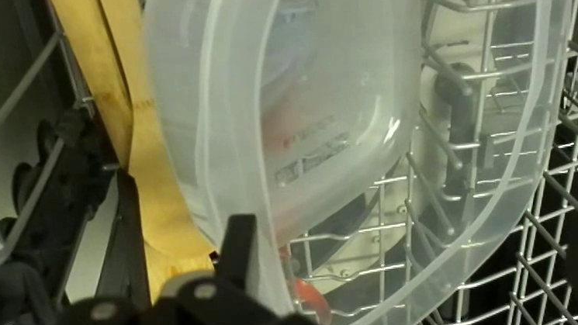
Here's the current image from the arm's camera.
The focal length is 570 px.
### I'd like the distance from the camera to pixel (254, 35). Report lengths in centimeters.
16.8 cm

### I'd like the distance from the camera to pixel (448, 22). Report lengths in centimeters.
36.0 cm

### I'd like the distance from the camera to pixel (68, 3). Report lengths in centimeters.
29.8 cm

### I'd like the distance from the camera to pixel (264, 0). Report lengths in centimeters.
16.9 cm

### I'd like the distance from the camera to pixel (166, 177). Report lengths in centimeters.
35.2 cm

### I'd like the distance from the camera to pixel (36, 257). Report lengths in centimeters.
23.4 cm

